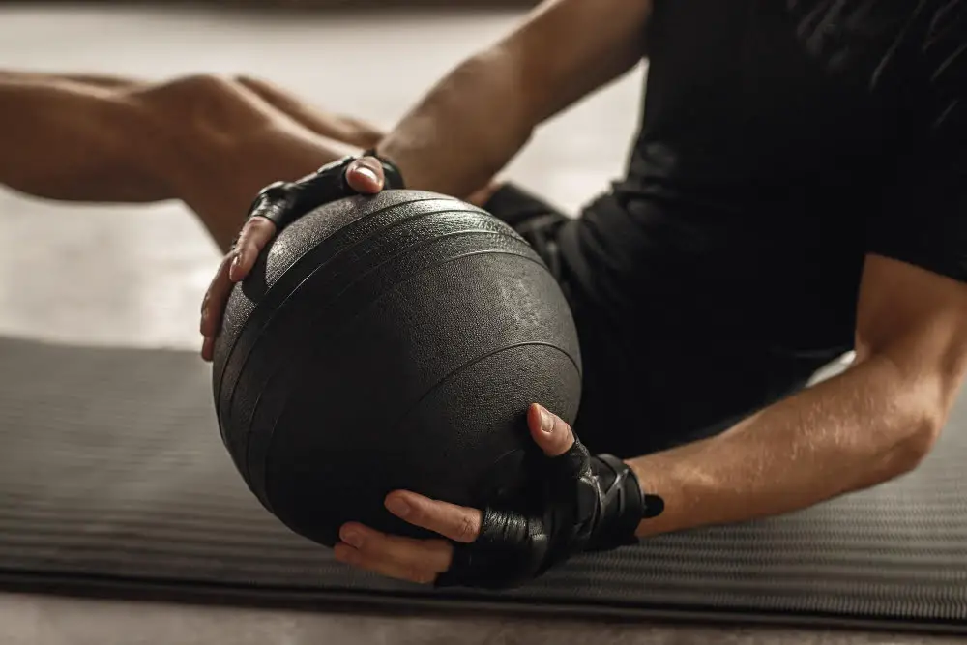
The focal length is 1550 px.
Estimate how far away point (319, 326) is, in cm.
91.0
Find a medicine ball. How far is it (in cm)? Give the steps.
Pixel: (390, 362)
Opposite edges: (227, 446), (552, 278)
Size in pixels = sqrt((552 - 227)^2 + (446 - 278)^2) = 366 px
Actual size: about 21.8 cm
Distance from the camera = focal length * actual size / size in pixels = 1550 * 21.8 / 366 = 92.3 cm
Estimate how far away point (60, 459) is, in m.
1.30
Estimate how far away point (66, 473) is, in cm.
127.8
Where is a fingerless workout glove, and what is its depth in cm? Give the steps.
Pixel: (554, 521)
Opposite edges: (436, 583), (637, 479)
Size in pixels = sqrt((637 - 436)^2 + (583 - 479)^2) = 226 px
Actual size: about 13.9 cm
Distance from the camera = focal length * actual size / size in pixels = 1550 * 13.9 / 226 = 95.3 cm
